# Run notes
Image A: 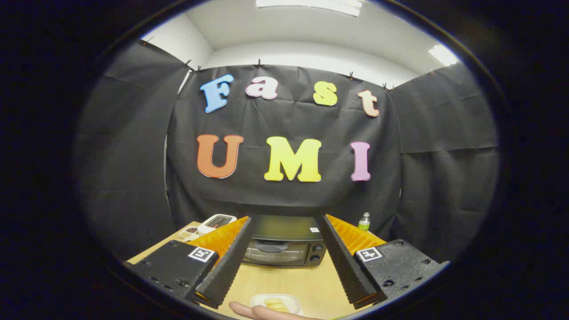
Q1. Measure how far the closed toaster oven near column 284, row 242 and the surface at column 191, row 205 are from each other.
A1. 71.9 centimetres.

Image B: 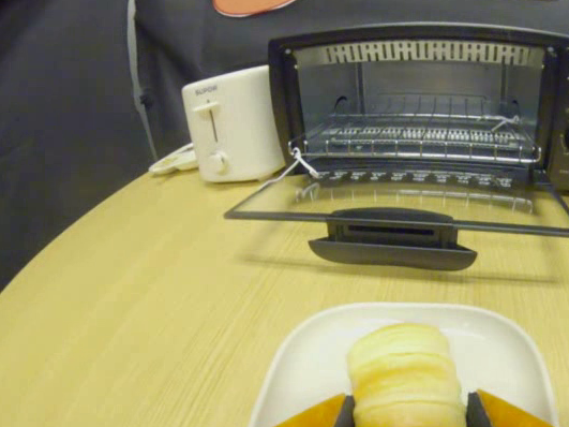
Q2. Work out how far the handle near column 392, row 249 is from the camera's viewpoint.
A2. 20.5 centimetres.

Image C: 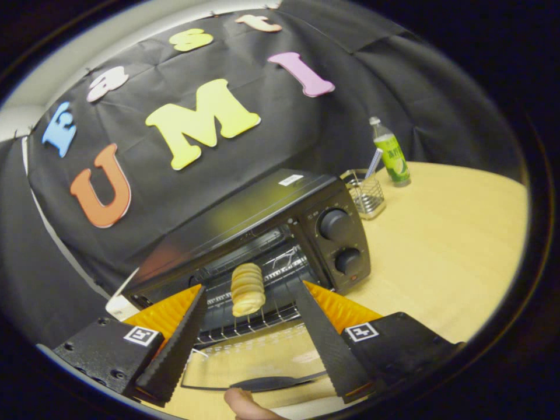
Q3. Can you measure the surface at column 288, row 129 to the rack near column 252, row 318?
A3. 59.1 centimetres.

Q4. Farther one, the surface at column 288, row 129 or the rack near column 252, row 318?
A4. The surface at column 288, row 129.

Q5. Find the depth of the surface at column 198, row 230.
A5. 26.7 centimetres.

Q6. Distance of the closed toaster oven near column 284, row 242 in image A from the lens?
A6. 39.7 centimetres.

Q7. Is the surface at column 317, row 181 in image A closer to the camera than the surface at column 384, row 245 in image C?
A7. No.

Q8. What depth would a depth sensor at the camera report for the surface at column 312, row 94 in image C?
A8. 55.8 centimetres.

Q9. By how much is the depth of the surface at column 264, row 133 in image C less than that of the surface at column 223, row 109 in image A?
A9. 31.5 centimetres.

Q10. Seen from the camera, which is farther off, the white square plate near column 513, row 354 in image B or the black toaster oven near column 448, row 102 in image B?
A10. The black toaster oven.

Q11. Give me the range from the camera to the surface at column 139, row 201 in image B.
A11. 51.5 centimetres.

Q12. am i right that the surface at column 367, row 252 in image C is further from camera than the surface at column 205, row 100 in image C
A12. No.

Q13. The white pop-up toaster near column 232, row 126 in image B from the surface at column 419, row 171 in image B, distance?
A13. 22.0 centimetres.

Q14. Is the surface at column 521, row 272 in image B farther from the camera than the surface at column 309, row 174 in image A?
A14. No.

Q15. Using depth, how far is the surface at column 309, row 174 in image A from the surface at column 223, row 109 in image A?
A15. 77.1 centimetres.

